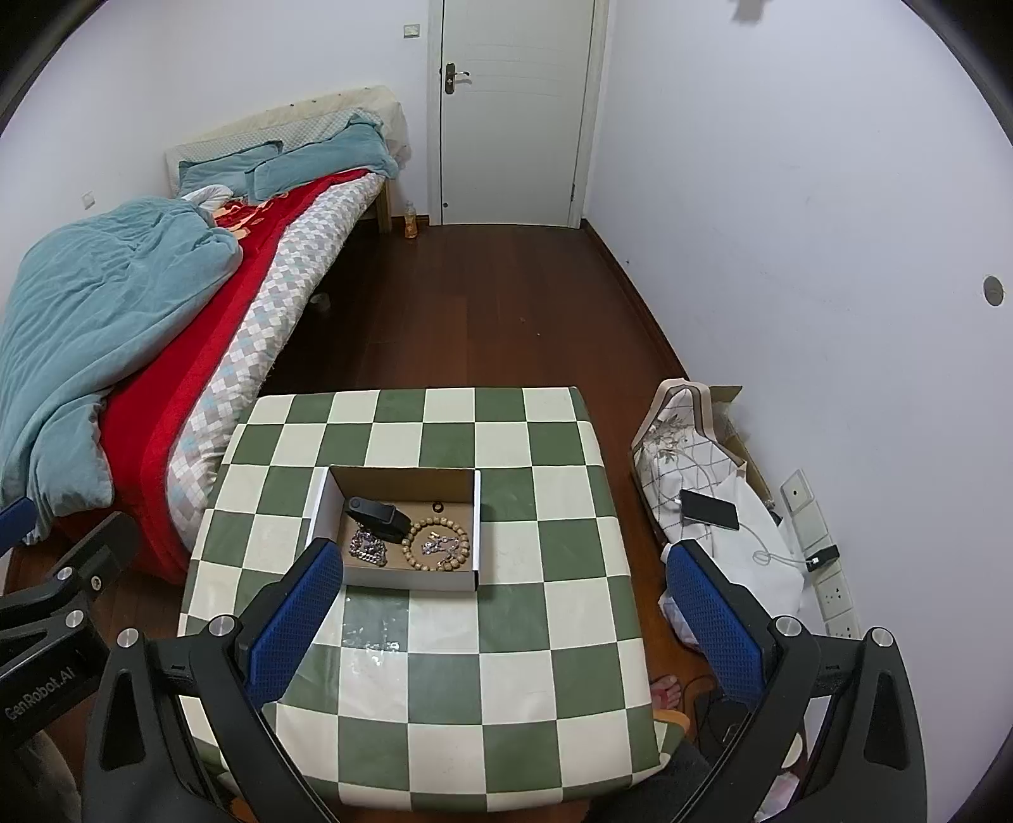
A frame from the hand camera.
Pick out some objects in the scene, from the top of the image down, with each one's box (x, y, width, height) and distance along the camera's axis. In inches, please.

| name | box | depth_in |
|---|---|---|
| bed | [99, 87, 309, 496] | 27.8 |
| blue pillow | [250, 120, 148, 83] | 56.4 |
| plastic bottle | [405, 201, 13, 38] | 77.4 |
| white fabric bag | [632, 380, 173, 268] | 33.4 |
| white cardboard box | [308, 466, 173, 125] | 18.0 |
| black smartphone | [679, 489, 60, 42] | 29.3 |
| black plastic device | [346, 497, 66, 46] | 15.9 |
| silver chain | [349, 527, 38, 40] | 16.7 |

